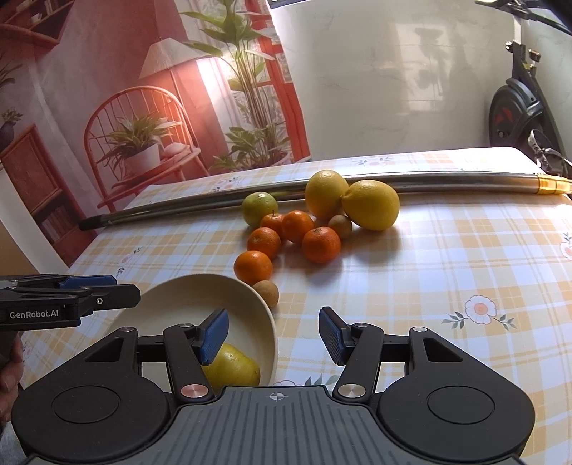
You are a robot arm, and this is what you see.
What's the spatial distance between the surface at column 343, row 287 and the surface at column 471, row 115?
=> about 1454 millimeters
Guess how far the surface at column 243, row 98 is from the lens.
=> about 973 millimeters
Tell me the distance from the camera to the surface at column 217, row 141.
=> about 1016 millimeters
